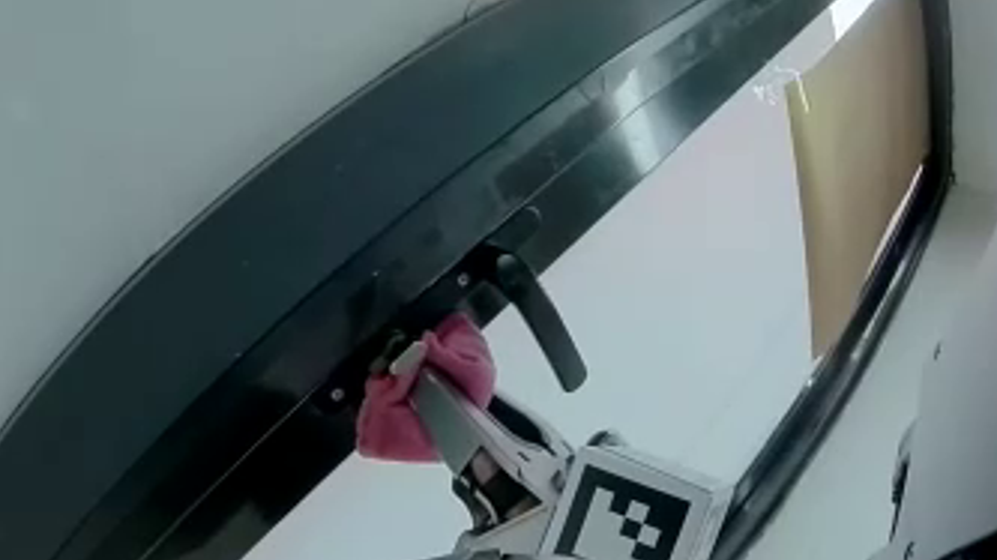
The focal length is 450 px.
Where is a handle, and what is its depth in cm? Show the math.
Location: (534, 315)
Opposite edges: (497, 256), (583, 382)
Apparent span = sqrt((583 - 497)^2 + (382 - 256)^2) = 153 px
Real span ≈ 9.3 cm
Depth = focal length * real span / apparent span = 450 * 9.3 / 153 = 27.4 cm
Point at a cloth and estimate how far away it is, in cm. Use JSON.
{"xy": [411, 396], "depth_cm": 25.0}
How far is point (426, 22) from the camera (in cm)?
21.3
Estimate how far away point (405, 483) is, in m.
0.306
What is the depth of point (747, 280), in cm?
46.4
